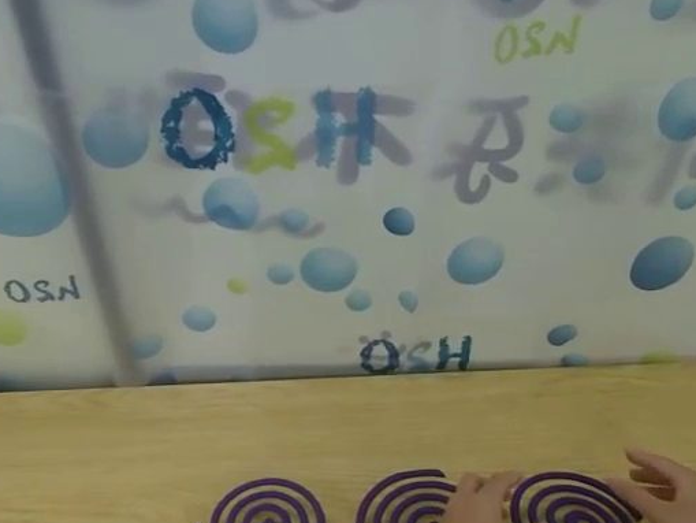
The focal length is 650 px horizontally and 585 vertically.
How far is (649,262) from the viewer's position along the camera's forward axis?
0.692 meters

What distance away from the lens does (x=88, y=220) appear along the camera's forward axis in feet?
1.990

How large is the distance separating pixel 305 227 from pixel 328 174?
0.068m

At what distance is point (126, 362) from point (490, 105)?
48.9 centimetres

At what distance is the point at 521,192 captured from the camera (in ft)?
2.136

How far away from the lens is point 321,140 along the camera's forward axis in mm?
603

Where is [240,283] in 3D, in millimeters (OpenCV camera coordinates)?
(-118, 26, 694)

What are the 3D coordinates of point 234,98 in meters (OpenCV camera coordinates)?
(-0.103, -0.164, 0.581)

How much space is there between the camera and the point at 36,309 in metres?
0.663

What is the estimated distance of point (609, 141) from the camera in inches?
24.51

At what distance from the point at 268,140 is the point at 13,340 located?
0.384 metres

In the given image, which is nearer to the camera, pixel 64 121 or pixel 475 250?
pixel 64 121

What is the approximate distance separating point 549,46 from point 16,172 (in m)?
0.484

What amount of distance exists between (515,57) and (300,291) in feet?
1.066

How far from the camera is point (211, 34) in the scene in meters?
0.546

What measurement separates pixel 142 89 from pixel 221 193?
132 mm

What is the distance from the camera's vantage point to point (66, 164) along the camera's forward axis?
0.566 metres

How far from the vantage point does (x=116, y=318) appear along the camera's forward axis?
682 millimetres

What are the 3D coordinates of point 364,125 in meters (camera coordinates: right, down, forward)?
(0.014, -0.139, 0.600)
